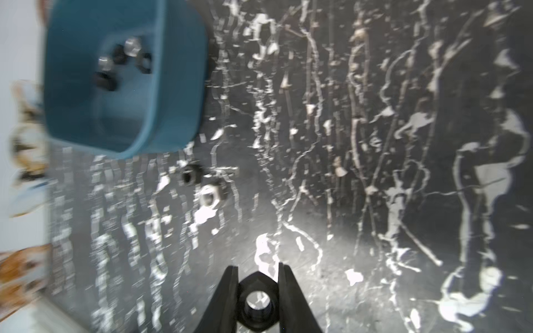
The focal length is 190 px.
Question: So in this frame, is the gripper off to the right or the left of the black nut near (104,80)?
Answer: right

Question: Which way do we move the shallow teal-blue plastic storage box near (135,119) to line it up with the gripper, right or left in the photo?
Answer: right

